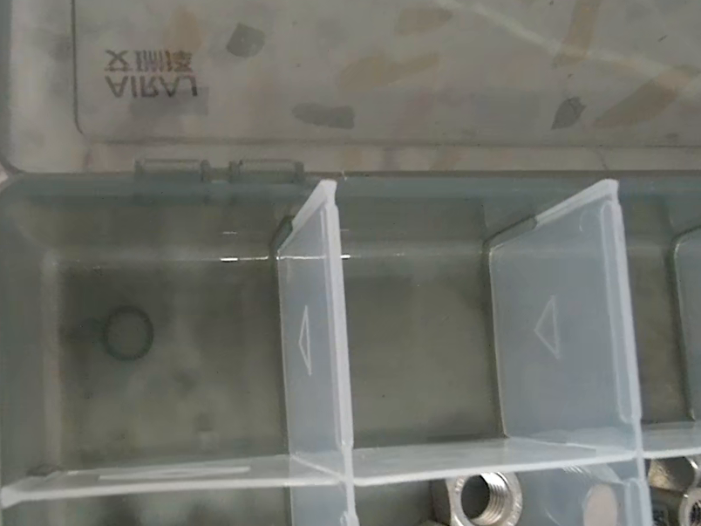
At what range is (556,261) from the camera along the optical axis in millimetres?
174

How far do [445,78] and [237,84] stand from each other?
7.2cm

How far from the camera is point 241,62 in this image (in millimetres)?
196

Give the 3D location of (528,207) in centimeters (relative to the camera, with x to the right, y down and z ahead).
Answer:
(4.7, -1.3, 17.6)

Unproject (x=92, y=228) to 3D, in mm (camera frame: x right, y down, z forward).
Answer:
(-71, -9, 154)

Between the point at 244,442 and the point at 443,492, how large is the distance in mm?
61

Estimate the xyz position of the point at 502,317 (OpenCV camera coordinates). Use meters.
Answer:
(0.046, 0.017, 0.196)

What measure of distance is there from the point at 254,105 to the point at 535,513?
145mm

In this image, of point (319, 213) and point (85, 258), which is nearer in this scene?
point (319, 213)

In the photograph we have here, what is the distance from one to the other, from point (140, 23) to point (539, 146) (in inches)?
5.46

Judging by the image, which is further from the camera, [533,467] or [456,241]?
[456,241]

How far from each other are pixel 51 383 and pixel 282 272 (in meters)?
0.07

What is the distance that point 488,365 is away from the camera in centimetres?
19.8

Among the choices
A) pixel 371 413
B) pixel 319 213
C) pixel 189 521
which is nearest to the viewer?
pixel 319 213

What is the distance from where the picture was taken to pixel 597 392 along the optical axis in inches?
6.23

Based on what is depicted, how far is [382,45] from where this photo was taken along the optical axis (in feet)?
0.70

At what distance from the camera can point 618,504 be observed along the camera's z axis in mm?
150

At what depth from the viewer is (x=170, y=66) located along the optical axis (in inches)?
6.78

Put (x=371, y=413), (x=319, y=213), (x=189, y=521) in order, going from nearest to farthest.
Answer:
(x=319, y=213)
(x=189, y=521)
(x=371, y=413)

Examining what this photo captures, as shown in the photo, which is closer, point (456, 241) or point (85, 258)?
point (85, 258)

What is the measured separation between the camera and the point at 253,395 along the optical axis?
172 millimetres

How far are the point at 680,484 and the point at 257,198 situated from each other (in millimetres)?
153

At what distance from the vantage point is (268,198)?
146 millimetres
